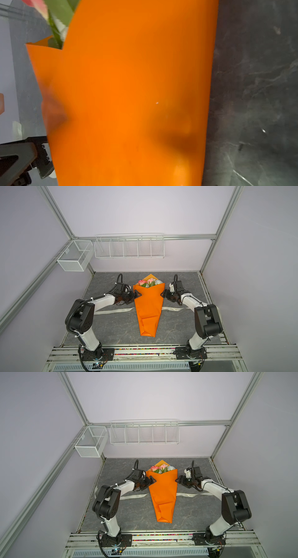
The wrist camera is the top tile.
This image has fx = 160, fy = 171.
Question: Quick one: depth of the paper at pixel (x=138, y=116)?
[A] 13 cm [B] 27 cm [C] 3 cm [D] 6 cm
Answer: [A]

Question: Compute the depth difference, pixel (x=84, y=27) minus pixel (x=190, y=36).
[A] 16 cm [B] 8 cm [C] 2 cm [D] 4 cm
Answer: [D]

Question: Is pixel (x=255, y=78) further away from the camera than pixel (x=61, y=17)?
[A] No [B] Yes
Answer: [A]

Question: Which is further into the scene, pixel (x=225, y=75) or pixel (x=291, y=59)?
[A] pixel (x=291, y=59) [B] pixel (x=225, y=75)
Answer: [B]

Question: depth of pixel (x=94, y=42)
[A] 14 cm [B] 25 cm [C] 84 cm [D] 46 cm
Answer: [A]

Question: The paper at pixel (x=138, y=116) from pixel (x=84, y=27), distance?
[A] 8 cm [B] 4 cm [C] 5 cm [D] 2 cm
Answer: [A]

